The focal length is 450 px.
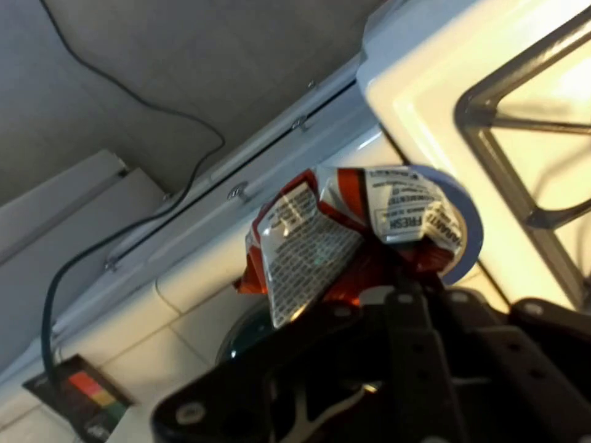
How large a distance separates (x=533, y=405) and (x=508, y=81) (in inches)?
11.09

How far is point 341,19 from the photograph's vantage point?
45.88 inches

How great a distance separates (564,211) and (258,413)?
0.323 meters

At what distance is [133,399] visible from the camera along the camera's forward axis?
51.5cm

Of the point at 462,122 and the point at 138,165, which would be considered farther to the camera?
the point at 138,165

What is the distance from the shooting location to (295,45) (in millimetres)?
1214

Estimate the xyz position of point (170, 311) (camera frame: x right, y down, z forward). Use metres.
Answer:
(-0.119, 0.087, 0.445)

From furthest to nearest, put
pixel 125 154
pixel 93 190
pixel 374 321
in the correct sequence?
pixel 125 154 > pixel 93 190 > pixel 374 321

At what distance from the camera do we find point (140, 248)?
915 mm

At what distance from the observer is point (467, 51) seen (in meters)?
0.302

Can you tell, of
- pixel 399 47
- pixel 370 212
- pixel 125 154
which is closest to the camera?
pixel 370 212

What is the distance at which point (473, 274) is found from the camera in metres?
0.383

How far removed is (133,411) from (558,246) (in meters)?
0.388

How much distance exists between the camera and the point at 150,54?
4.258 ft

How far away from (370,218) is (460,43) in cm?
20.8

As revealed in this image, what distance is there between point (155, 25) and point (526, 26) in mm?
1181

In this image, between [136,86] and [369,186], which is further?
[136,86]

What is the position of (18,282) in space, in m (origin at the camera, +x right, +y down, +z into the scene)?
(-0.538, 0.119, 0.925)

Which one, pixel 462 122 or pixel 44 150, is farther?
pixel 44 150

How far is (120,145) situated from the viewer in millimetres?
1431

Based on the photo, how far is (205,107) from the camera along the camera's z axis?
52.32 inches

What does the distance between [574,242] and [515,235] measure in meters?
0.059

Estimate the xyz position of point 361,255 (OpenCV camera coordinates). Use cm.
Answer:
(2.3, 1.2, 15.6)
